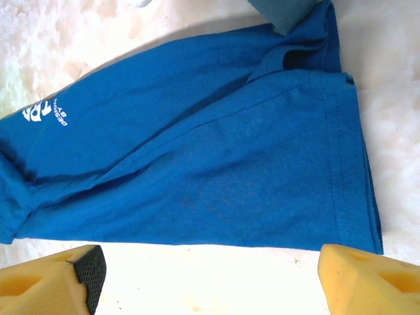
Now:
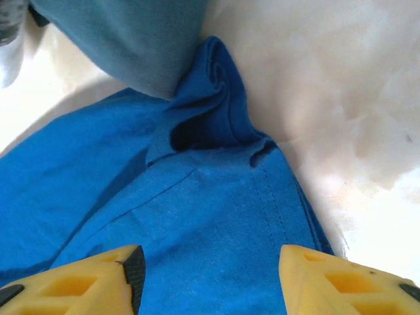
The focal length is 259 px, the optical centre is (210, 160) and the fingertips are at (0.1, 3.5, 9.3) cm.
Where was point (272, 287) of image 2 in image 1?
[318, 197]
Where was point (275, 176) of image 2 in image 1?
[345, 112]
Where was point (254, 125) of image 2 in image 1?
[342, 69]
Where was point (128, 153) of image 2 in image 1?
[220, 81]
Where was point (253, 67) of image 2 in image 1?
[350, 30]
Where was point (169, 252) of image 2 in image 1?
[231, 166]
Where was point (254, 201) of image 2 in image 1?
[321, 130]
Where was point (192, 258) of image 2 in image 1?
[252, 171]
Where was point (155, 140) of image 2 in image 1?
[266, 61]
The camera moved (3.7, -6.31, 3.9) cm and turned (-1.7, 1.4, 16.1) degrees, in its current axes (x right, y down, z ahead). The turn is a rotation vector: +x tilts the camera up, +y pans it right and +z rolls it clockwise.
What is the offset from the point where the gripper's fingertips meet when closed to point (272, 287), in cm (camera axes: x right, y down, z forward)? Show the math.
Match in image 1: (318, 197)
Lens distortion: small
With the camera's turn undone = (318, 197) rotated by (1.7, -1.4, -16.1) degrees = (315, 159)
Parallax in y = 159 - 287 = -128 px
Pixels from centre = 159 - 160 = -1 px
Depth = (focal length · move down - pixels from centre · move ahead) / parallax = (259 · (-6.31) - (-1) · 3.9) / (-128) = (-1634.29 - (-3.9)) / (-128) = -1630.39 / (-128) = 12.7 cm
Right of the camera = (x - centre x) · depth / focal length = (272 - 210) · 12.7 / 259 = 3.0 cm
Down from the camera = (y - centre y) · depth / focal length = (287 - 160) · 12.7 / 259 = 6.2 cm
From the fingertips = (right, down, depth) - fingertips = (3.0, 6.2, 12.7) - (0.1, 3.5, 9.3) = (2.9, 2.7, 3.4) cm
If I closed now, would that point be between the fingertips? no
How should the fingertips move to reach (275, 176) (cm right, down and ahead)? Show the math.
Match in image 1: (345, 112)
Lens distortion: small
With the camera's turn undone = (345, 112) rotated by (1.7, -1.4, -16.1) degrees = (319, 70)
Parallax in y = 70 - 176 = -106 px
Pixels from centre = 70 - 160 = -90 px
Depth = (focal length · move down - pixels from centre · move ahead) / parallax = (259 · (-6.31) - (-90) · 3.9) / (-106) = (-1634.29 - (-351)) / (-106) = -1283.29 / (-106) = 12.1 cm
Right of the camera = (x - centre x) · depth / focal length = (275 - 210) · 12.1 / 259 = 3.0 cm
Down from the camera = (y - centre y) · depth / focal length = (176 - 160) · 12.1 / 259 = 0.7 cm
From the fingertips = (right, down, depth) - fingertips = (3.0, 0.7, 12.1) - (0.1, 3.5, 9.3) = (2.9, -2.8, 2.8) cm
If I closed now, would that point be between the fingertips? no
